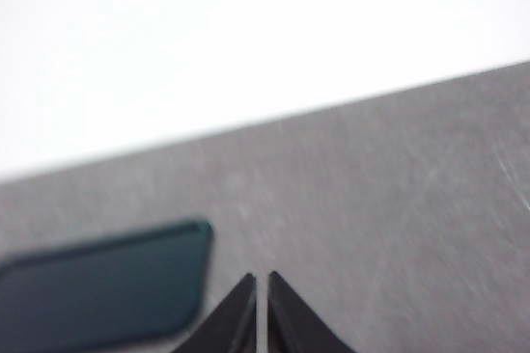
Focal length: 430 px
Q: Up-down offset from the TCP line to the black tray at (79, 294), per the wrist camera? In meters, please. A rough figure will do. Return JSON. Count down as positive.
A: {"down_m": 0.18}
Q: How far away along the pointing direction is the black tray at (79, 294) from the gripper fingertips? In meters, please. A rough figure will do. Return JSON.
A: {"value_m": 0.25}
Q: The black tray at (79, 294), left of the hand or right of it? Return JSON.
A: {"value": "left"}
